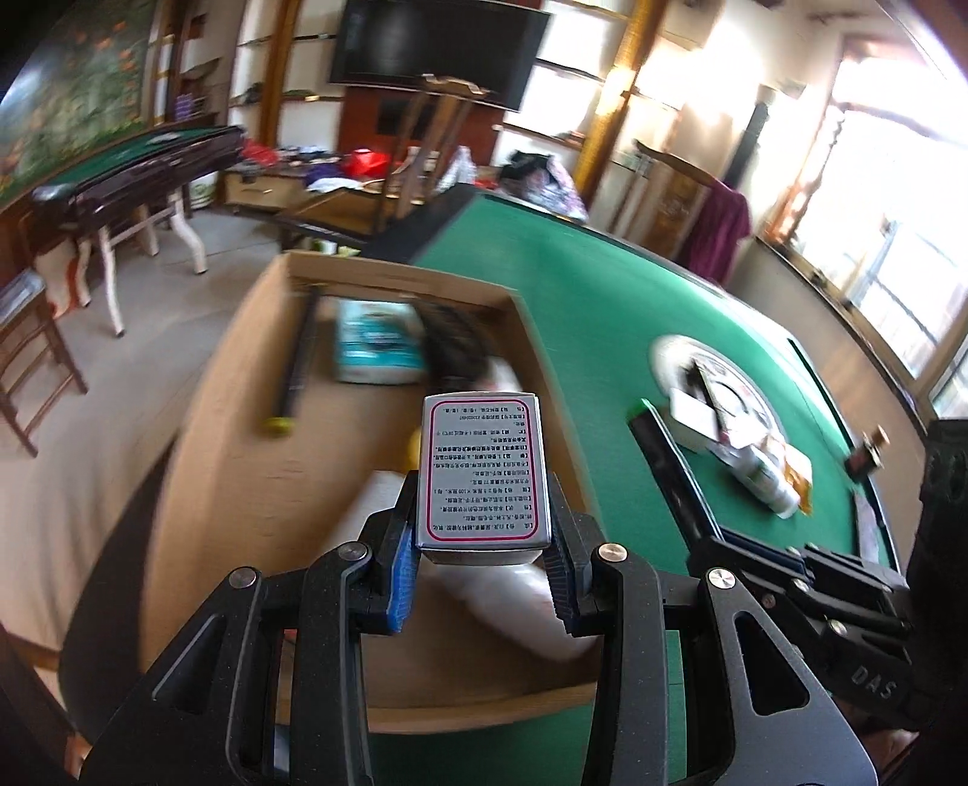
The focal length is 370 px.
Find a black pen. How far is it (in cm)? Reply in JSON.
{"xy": [300, 363], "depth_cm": 21.3}
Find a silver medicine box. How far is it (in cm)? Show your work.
Location: (481, 472)
Edge pixels: (418, 473), (546, 473)
Apparent size = 546 - 418 = 128 px
True size ≈ 3.3 cm
Distance = focal length · true size / apparent size = 370 · 3.3 / 128 = 9.5 cm
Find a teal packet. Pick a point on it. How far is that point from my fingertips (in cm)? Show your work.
Where the fingertips would meet: pixel (478, 491), depth ≈ 13.1 cm
Teal packet: pixel (379, 351), depth ≈ 22.7 cm
Forward = object depth - fingertip depth = 22.7 - 13.1 = 9.6 cm
Right of the fingertips ≈ -6.3 cm
Down from the fingertips ≈ -6.2 cm
Distance = √(forward² + right² + down²) = √(9.6² + (-6.3)² + (-6.2)²) = 13.0 cm
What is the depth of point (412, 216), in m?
0.479
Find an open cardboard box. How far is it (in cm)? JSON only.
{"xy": [242, 460], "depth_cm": 17.0}
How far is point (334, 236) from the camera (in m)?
0.987
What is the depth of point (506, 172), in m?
1.768
